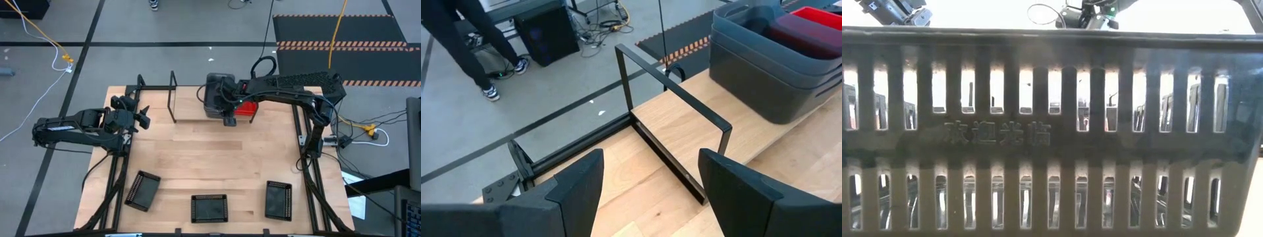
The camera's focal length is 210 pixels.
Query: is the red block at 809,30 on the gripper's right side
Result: Yep
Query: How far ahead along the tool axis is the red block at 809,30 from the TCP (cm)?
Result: 28.2 centimetres
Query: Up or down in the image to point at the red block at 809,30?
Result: Up
